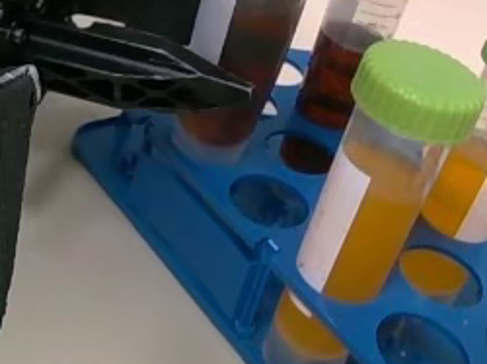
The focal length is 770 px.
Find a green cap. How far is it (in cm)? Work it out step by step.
Position in the image: (413, 88)
Edge pixels: (358, 67), (477, 118)
Span in pixels = √((477 - 358)² + (118 - 67)²) = 129 px
True span ≈ 3.3 cm
Distance = focal length × true span / span in pixels = 770 × 3.3 / 129 = 19.7 cm
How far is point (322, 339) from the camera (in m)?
0.231
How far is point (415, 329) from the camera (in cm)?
23.4
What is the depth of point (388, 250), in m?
0.218
